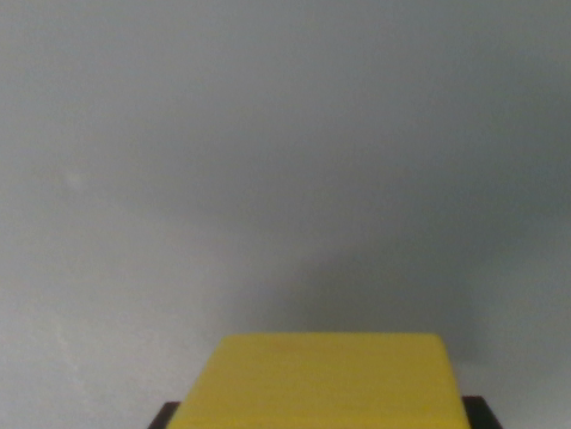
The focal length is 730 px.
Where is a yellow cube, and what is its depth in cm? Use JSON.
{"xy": [271, 392], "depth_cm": 11.7}
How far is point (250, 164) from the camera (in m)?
0.16
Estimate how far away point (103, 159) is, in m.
0.16
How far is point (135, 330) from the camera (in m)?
0.17
